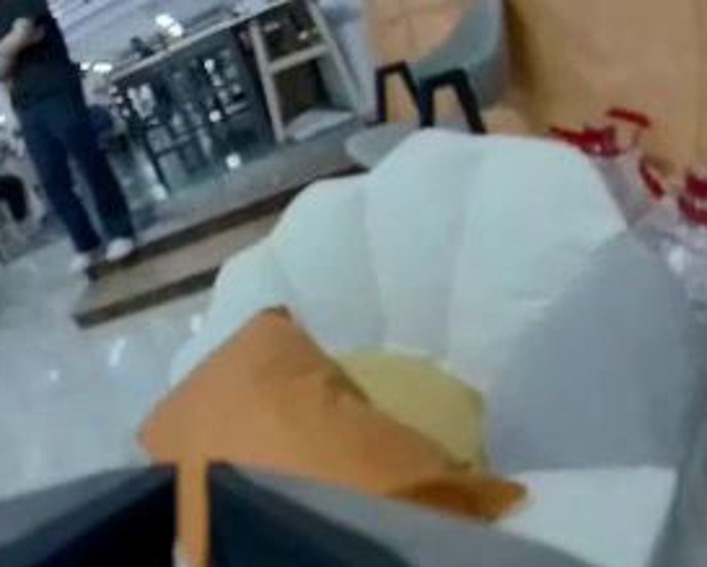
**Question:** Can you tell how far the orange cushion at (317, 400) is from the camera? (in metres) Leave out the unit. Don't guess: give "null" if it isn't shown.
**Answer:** 0.5

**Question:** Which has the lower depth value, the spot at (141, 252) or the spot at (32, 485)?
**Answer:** spot at (32, 485)

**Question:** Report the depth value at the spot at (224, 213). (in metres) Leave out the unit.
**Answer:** 1.7

